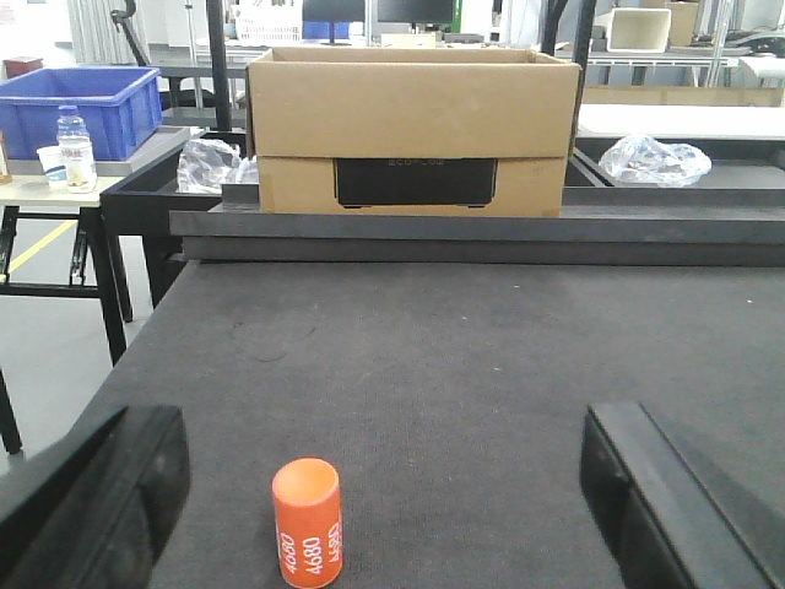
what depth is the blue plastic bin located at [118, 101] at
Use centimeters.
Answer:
Approx. 144 centimeters
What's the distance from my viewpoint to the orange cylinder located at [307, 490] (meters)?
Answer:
Approx. 0.41 meters
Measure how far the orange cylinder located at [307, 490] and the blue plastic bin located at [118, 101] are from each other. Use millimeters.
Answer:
Approx. 1294 millimeters
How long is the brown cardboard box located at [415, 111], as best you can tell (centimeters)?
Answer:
Approx. 45 centimeters
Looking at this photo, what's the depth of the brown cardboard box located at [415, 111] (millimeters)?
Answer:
Approx. 856 millimeters
